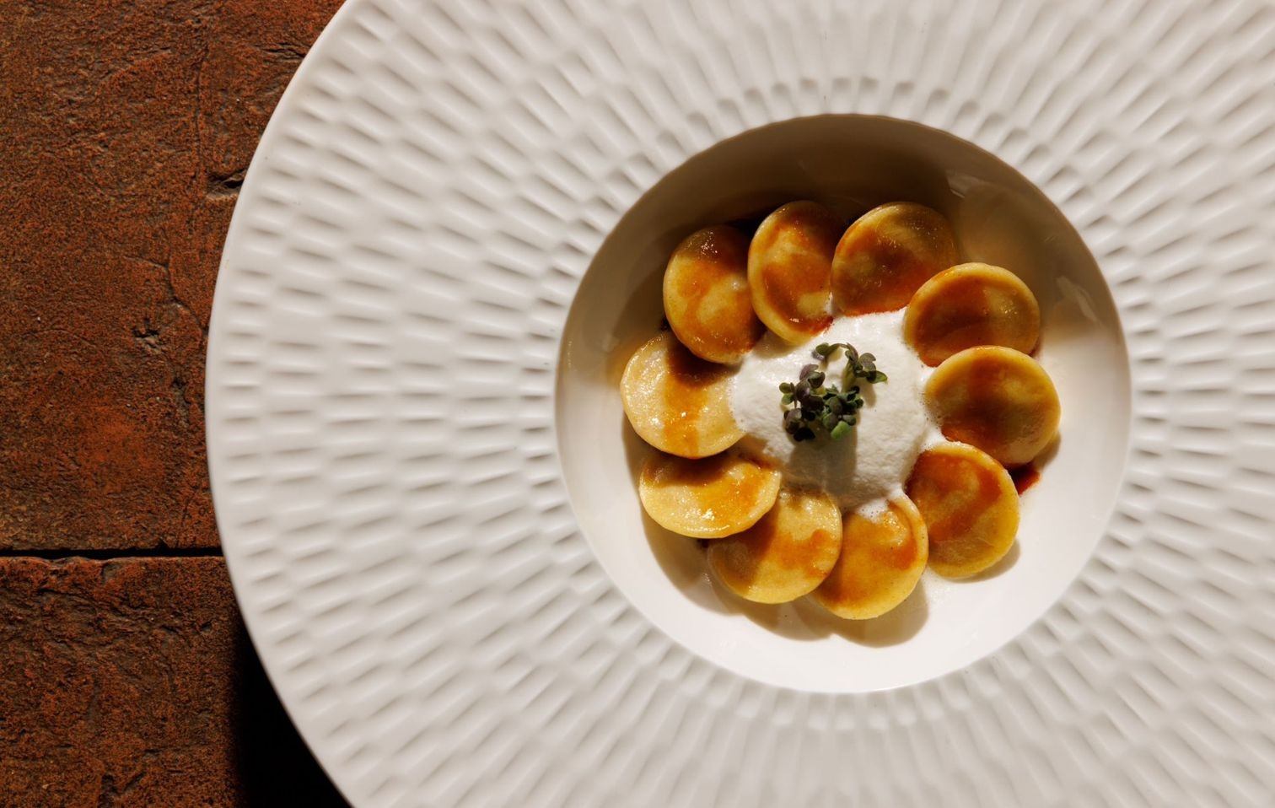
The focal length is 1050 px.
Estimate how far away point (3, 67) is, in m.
0.279
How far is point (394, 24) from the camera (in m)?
0.223
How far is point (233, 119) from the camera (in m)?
0.278
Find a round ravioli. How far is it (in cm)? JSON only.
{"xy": [794, 269], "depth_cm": 24.8}
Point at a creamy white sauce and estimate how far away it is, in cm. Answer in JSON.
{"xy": [879, 418], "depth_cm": 24.4}
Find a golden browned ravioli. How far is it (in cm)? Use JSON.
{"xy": [707, 493], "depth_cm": 24.8}
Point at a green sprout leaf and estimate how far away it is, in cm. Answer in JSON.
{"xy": [828, 398], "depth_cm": 23.6}
